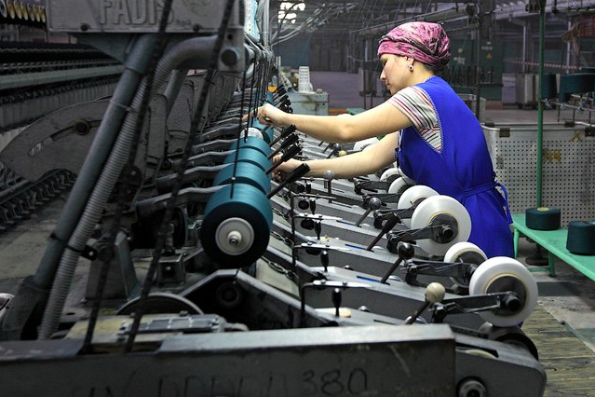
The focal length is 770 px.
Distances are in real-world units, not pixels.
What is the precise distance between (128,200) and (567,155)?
15.6ft

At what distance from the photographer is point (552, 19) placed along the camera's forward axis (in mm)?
27408

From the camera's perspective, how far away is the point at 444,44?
2.79m

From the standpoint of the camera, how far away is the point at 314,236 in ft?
11.2

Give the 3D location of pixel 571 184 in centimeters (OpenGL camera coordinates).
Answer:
(212, 11, -591)

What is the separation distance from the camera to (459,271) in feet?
6.82

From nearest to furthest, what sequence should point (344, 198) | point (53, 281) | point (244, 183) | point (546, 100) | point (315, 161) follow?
point (53, 281)
point (244, 183)
point (315, 161)
point (344, 198)
point (546, 100)

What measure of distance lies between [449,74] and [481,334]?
11226 millimetres

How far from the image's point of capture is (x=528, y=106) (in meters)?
18.7

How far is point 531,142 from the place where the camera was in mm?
5920

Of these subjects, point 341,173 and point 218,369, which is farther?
point 341,173

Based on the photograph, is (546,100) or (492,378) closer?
(492,378)

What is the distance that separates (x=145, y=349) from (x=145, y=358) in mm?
61

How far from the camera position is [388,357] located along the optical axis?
1.23 metres

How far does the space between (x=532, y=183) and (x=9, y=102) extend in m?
4.68

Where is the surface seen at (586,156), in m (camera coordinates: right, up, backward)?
(2.24, 0.33, -5.92)

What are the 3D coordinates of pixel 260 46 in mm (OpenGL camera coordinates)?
(-196, 801, -4025)

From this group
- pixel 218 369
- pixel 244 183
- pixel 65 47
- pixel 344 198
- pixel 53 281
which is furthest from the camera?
pixel 65 47

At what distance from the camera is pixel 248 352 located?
122 cm

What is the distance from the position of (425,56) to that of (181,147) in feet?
3.56

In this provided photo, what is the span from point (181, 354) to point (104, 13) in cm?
64

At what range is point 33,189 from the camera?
26.0ft

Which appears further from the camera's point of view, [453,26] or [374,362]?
[453,26]
